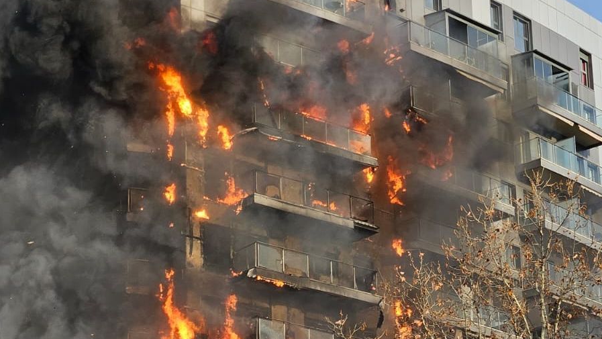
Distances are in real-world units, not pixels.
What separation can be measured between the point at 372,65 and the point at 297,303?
11.2m

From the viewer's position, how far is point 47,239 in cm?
4960

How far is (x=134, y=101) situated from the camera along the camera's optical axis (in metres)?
50.2

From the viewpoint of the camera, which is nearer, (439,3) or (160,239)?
(160,239)

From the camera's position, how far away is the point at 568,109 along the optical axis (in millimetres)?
61477

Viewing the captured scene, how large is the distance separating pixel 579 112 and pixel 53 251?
25.7 metres

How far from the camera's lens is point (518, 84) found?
61.1 m

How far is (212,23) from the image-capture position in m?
50.8

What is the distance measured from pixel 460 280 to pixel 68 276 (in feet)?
48.3

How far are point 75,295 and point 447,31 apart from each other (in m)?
19.4

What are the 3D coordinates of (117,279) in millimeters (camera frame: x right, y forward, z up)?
(-6338, 47443, -3807)

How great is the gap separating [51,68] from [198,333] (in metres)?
12.0

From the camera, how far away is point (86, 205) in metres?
49.2

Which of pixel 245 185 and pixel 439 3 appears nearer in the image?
pixel 245 185

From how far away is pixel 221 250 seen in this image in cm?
4826

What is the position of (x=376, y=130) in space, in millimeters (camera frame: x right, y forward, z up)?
(3086, 55817, 1584)

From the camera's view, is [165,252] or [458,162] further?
[458,162]

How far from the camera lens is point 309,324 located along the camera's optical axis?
163ft

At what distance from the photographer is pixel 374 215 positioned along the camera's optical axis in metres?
54.4

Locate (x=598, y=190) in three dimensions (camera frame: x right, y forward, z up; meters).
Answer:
(13.57, 62.55, -0.95)

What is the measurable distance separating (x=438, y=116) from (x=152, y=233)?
48.8 ft
